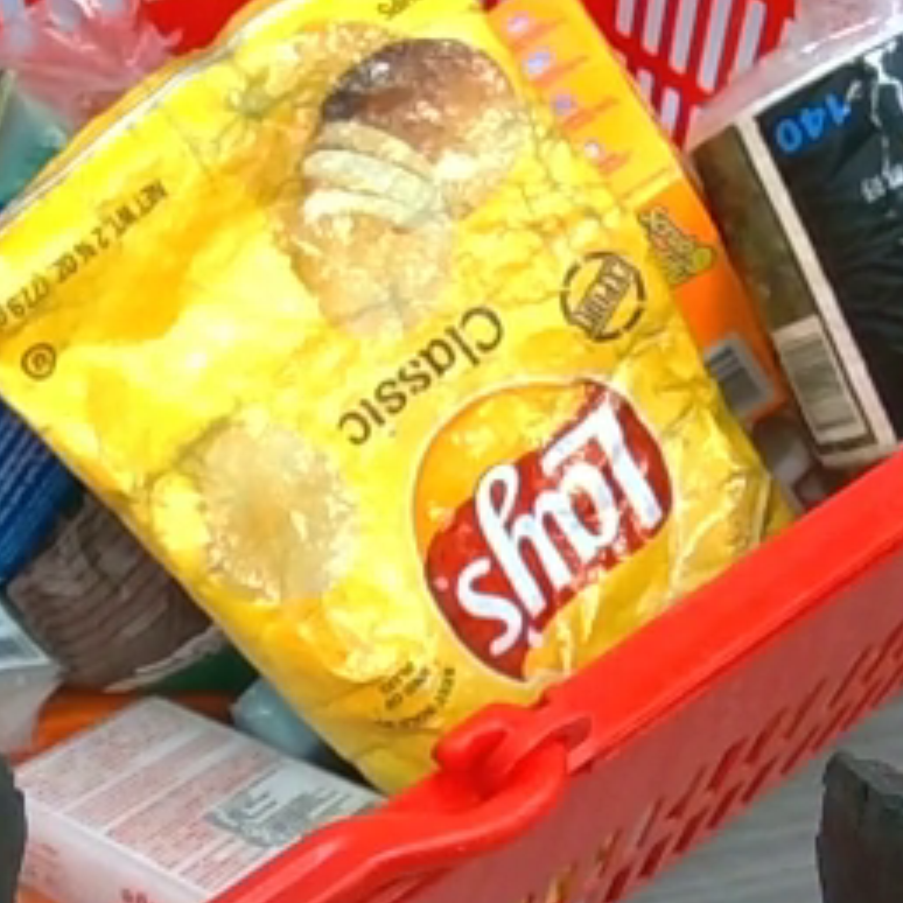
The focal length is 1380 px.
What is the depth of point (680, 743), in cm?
31.7
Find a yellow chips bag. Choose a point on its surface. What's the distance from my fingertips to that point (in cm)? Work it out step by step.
Where the fingertips would meet: at (417, 796), depth ≈ 14.9 cm
Yellow chips bag: at (323, 306), depth ≈ 35.8 cm
Forward = object depth - fingertip depth = 35.8 - 14.9 = 20.9 cm
Right of the fingertips ≈ -2.9 cm
Down from the fingertips ≈ -10.2 cm
Straight-line distance = sqrt(forward^2 + right^2 + down^2) = sqrt(20.9^2 + (-2.9)^2 + (-10.2)^2) = 23.4 cm
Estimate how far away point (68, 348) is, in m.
0.329
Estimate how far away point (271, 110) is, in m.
0.346
